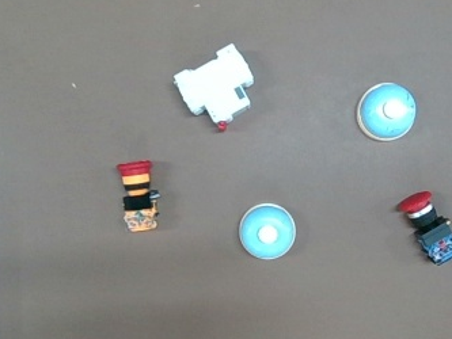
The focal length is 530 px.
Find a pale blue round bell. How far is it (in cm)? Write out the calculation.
Position in the image: (387, 106)
Edges: (357, 111), (416, 111)
Span in pixels = 416 - 357 = 59 px
True span ≈ 6.3 cm
Depth = focal length × true span / span in pixels = 530 × 6.3 / 59 = 56.6 cm
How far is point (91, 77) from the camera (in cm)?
59.7
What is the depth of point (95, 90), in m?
0.597
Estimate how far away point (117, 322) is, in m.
0.612
